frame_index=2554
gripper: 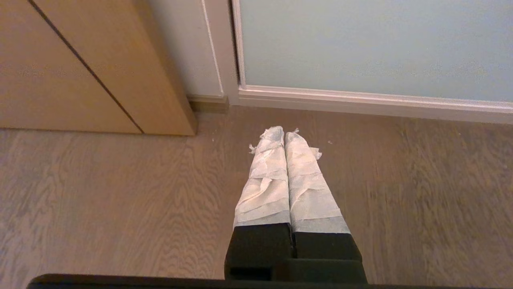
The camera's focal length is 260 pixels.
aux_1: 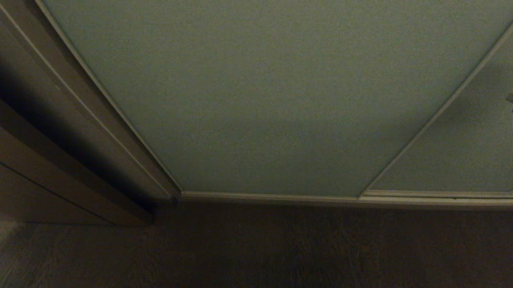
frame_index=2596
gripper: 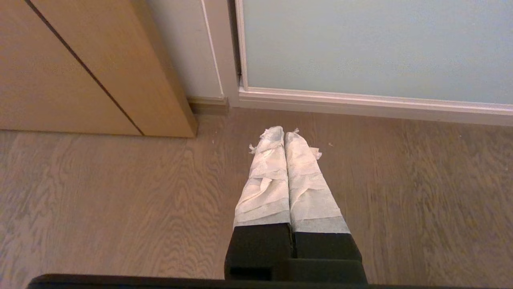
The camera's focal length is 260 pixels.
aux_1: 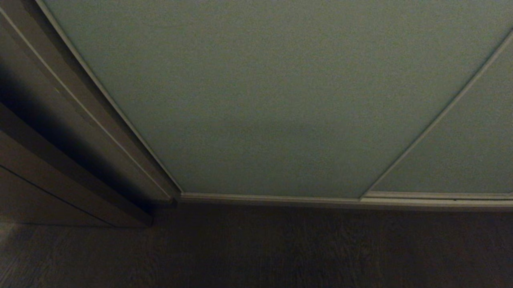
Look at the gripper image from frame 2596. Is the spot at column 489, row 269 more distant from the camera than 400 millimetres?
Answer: yes
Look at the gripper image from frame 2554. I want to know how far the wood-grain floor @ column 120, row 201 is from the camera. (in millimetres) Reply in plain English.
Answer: I'd estimate 730 millimetres.
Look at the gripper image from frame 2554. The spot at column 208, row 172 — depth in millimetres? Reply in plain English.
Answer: Maybe 765 millimetres.
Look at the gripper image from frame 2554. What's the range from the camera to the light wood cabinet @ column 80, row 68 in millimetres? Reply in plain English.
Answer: Roughly 535 millimetres from the viewpoint.
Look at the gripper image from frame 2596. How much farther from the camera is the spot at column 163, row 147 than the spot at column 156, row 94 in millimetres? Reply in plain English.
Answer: The gap is 198 millimetres.
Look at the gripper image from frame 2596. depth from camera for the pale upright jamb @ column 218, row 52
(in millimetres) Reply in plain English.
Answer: Maybe 645 millimetres.
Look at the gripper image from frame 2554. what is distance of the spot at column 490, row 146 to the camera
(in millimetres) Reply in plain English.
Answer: 802 millimetres, roughly.
